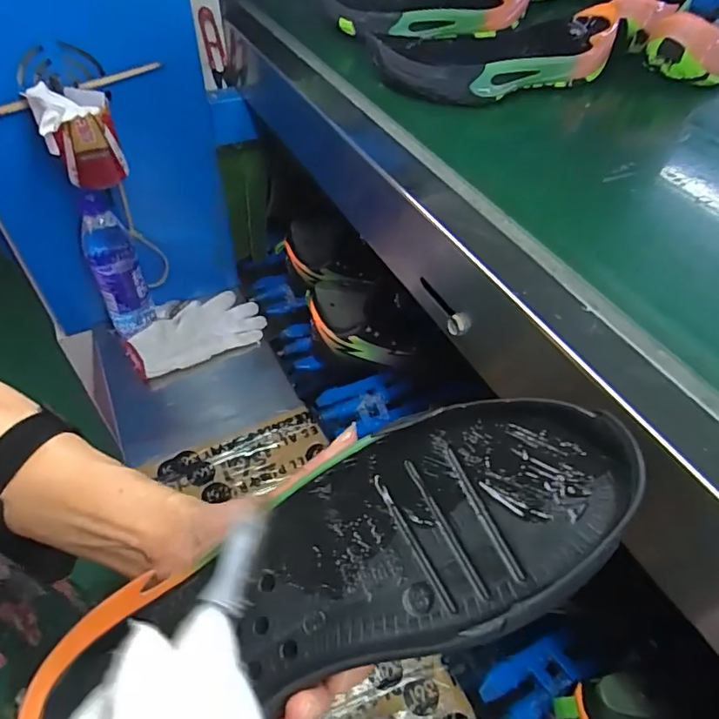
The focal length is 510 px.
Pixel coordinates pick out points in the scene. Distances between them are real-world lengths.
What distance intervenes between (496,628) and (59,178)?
651mm

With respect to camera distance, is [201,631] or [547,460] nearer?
[201,631]

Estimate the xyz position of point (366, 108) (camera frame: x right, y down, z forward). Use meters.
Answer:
(0.006, -0.234, 0.478)

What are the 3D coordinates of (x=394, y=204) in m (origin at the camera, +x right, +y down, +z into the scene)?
(0.028, -0.124, 0.410)

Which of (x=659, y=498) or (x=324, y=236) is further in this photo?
(x=324, y=236)

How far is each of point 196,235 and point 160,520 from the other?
0.62m

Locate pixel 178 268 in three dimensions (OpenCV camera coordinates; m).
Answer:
(-0.296, -0.148, 0.837)

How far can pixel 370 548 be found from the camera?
0.25 metres

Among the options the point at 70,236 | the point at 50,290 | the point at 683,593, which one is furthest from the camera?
the point at 50,290

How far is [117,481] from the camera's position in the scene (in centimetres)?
30.2

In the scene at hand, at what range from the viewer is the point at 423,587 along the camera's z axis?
0.23m

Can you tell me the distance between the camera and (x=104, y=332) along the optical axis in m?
0.79

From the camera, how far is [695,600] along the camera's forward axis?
48.4 cm

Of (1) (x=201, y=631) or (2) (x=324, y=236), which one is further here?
(2) (x=324, y=236)

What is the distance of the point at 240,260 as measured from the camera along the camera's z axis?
0.95 meters

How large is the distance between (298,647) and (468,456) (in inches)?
4.62

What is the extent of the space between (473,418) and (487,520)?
1.91 inches

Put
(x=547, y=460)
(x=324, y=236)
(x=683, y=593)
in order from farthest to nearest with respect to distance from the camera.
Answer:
(x=324, y=236)
(x=683, y=593)
(x=547, y=460)

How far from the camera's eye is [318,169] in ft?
1.69

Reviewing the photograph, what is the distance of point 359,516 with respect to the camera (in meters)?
0.26

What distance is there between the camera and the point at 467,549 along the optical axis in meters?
0.23

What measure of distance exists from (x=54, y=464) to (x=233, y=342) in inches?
19.28

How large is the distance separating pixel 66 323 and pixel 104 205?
23.3cm
